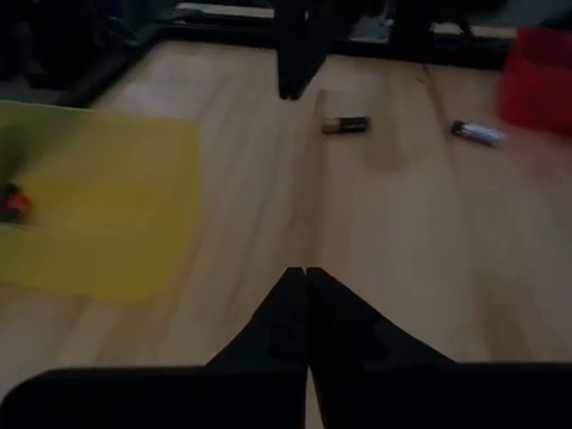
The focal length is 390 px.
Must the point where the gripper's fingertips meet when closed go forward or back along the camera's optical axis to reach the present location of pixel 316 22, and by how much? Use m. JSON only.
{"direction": "forward", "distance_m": 0.068}

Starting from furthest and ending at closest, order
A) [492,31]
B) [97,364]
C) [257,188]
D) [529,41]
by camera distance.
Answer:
1. [492,31]
2. [529,41]
3. [257,188]
4. [97,364]

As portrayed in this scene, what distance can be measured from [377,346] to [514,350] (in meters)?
0.216

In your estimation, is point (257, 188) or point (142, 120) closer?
point (142, 120)

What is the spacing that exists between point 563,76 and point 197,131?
1.168 ft

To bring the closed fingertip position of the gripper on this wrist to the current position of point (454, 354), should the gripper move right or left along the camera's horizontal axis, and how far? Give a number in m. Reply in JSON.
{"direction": "right", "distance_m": 0.093}

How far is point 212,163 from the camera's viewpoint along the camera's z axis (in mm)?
355

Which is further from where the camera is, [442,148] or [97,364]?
[442,148]

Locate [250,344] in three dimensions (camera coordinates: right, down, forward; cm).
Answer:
(-0.6, 2.1, 6.3)

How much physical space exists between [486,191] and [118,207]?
312 millimetres

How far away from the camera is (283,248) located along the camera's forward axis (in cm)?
28.3

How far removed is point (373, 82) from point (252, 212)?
282mm

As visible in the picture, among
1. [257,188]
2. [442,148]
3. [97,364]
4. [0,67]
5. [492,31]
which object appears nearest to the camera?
[97,364]

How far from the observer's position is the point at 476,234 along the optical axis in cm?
30.3

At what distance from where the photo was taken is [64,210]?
30.0 centimetres

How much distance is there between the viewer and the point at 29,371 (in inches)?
8.17

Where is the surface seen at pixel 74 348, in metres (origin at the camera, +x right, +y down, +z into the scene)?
(-0.123, 0.078, 0.218)

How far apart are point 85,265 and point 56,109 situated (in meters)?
0.141

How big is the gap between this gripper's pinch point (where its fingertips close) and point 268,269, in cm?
16.0

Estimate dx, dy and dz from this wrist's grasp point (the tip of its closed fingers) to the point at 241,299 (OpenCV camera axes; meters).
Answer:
(-0.035, 0.035, 0.139)

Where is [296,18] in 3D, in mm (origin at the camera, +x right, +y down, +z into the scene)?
(4, -87, 171)

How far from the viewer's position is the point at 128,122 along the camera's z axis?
0.927 feet

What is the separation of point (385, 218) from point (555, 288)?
12.3 cm

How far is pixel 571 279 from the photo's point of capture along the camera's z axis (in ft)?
0.900

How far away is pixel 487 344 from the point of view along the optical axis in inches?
9.20

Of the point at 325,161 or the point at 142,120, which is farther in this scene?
the point at 325,161

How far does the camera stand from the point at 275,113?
0.425m
